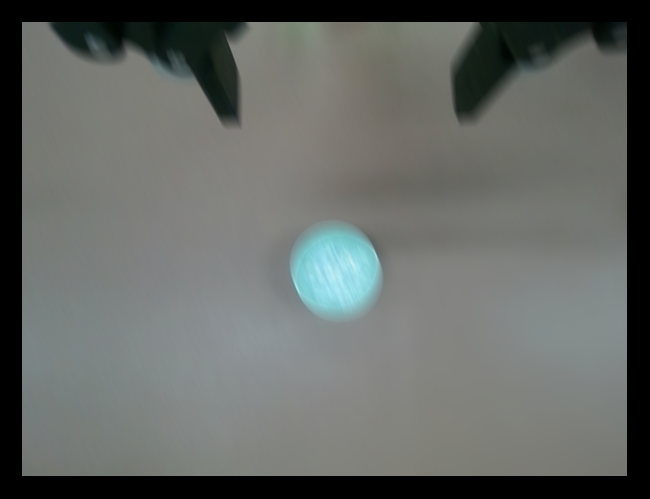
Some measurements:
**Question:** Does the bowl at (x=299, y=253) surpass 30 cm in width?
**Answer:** No.

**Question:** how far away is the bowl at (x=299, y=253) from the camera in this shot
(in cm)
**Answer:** 57

